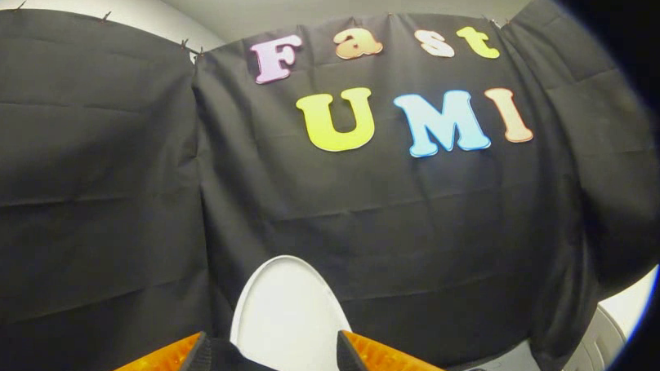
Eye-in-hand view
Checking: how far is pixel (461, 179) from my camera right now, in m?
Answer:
~1.020 m.
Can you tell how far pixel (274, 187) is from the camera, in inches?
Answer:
~45.0 in.
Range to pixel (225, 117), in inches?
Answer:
~47.3 in.
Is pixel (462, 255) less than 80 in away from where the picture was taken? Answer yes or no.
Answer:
Yes.
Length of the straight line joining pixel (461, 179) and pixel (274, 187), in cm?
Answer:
~79.6 cm.
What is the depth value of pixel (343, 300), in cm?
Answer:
~103.1 cm.
